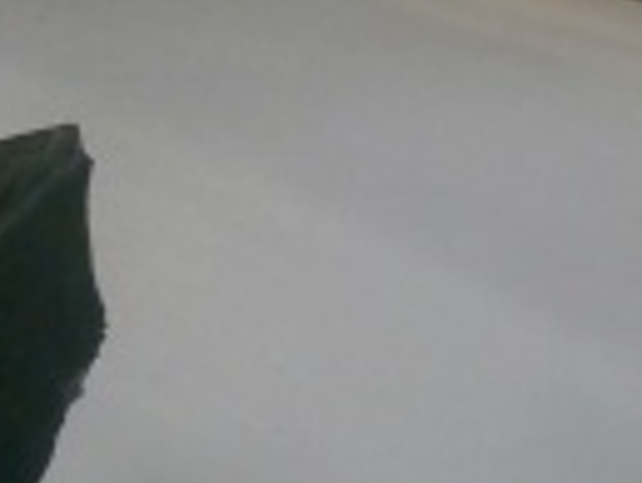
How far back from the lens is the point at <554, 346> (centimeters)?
21.2
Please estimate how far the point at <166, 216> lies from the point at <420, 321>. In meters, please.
0.065
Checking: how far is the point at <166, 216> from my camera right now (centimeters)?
24.8
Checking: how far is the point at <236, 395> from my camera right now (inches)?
8.2
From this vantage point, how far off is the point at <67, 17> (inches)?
12.4
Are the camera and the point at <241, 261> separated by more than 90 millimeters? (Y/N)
Y.
